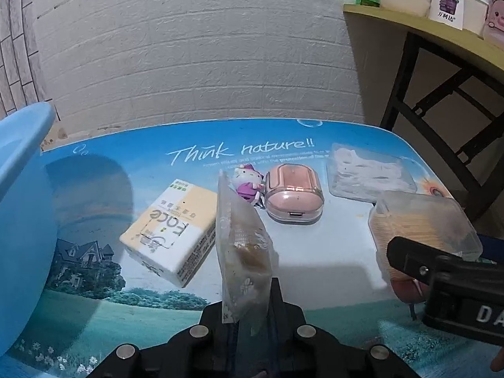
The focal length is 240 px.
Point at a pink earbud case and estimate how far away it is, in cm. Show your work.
Position in the image: (295, 199)
Edge pixels: (264, 194), (322, 194)
Size in pixels = 322 − 264 = 58 px
Actual size ≈ 4.0 cm
Distance from the camera = focal length × actual size ÷ size in pixels = 240 × 4.0 ÷ 58 = 16.6 cm
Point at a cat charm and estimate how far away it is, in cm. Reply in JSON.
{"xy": [248, 187], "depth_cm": 17.1}
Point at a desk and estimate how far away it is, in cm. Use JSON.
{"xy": [332, 271], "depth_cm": 14.7}
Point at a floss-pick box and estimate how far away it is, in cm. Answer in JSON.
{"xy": [369, 177], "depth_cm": 18.5}
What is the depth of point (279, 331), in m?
0.079
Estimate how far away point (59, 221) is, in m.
0.165
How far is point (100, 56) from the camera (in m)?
0.450
